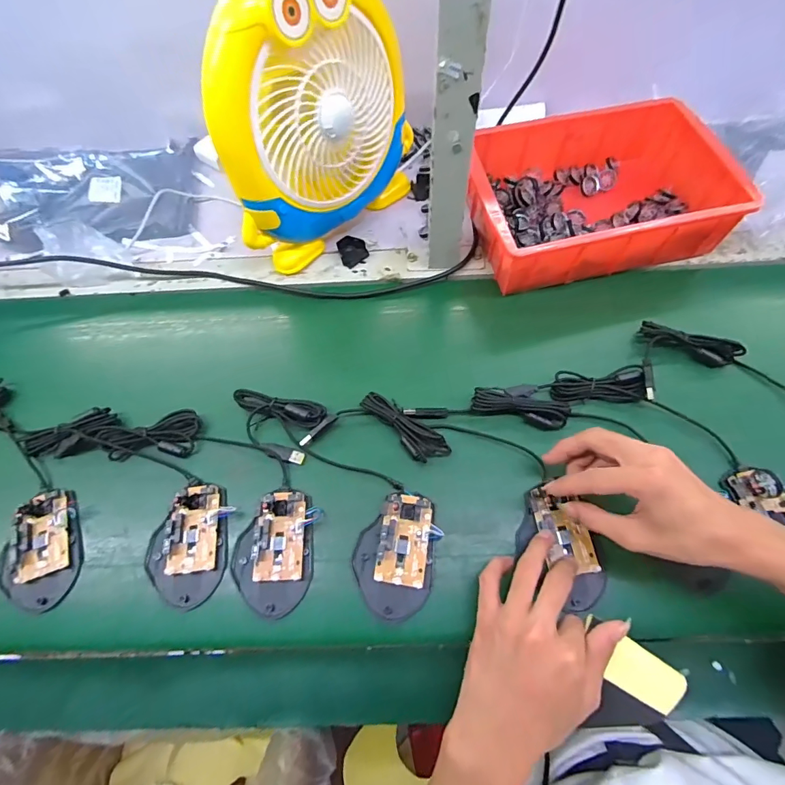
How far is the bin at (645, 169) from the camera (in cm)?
52.7
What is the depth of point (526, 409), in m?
0.436
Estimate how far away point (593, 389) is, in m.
0.442
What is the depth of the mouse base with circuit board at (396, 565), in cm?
39.5
